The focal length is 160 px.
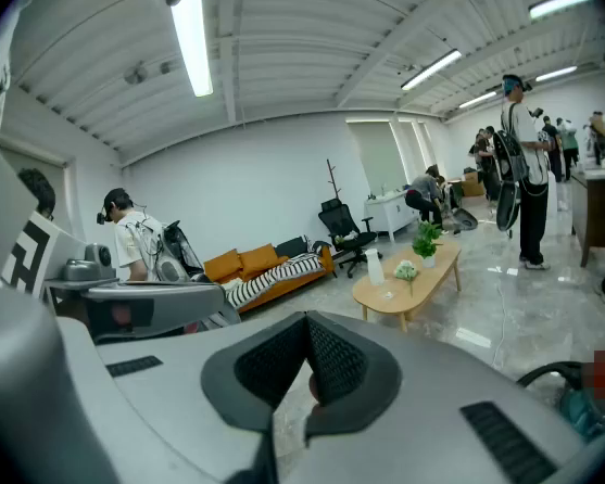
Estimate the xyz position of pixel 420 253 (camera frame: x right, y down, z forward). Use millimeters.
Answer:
(786, 86, 949)

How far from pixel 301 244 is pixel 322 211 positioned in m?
0.695

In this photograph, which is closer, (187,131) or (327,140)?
(187,131)

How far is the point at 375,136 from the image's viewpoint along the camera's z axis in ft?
10.178

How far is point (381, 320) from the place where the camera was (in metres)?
1.216

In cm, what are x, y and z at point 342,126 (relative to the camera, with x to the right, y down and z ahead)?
(79.8, -230.4, 277.3)

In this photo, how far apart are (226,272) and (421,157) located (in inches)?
210.10

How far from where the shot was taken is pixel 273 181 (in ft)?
8.149

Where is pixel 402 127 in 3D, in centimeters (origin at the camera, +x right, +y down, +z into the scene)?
(264.9, -300.8, 333.5)

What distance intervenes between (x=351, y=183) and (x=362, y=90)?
6.223ft

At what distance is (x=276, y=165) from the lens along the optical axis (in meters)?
2.474

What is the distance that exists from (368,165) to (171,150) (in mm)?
3631

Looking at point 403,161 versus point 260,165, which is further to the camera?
point 403,161

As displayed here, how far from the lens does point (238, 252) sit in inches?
95.22

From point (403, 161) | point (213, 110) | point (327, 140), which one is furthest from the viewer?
point (403, 161)

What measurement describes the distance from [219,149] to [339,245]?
2334mm

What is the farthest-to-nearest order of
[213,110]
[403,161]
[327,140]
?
1. [403,161]
2. [327,140]
3. [213,110]

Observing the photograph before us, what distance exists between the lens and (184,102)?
1.423m

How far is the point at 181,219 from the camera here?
6.947ft

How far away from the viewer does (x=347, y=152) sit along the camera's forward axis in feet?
9.302

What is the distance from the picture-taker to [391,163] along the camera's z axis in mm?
3270

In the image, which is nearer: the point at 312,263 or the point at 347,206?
the point at 312,263

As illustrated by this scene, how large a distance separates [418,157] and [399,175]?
110.9 cm
